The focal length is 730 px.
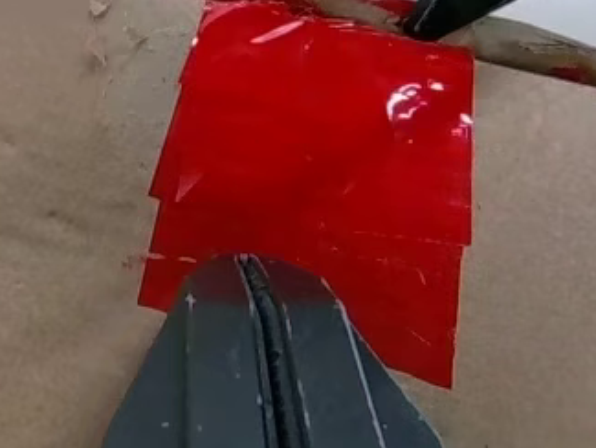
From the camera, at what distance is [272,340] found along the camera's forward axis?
7.6 centimetres

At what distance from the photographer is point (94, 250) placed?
0.340 feet

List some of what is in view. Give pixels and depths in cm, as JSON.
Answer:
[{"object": "red tape", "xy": [316, 184], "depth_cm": 11.6}]

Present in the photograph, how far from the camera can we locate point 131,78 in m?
0.12

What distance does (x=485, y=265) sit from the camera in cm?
11.1

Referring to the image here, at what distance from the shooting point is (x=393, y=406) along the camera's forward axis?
0.227 feet

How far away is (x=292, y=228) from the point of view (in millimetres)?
111

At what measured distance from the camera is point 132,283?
102 millimetres

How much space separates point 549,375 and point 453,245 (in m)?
0.02

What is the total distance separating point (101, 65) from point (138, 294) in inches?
1.69

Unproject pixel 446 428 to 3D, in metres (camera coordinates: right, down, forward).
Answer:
(0.019, 0.027, 0.098)

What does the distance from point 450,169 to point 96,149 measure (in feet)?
0.18

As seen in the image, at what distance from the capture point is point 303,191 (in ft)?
0.38

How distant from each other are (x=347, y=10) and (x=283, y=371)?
0.281ft

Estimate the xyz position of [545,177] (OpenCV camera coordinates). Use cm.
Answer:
(3.8, -0.7, 12.0)

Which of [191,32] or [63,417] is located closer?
[63,417]

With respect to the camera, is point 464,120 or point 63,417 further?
point 464,120
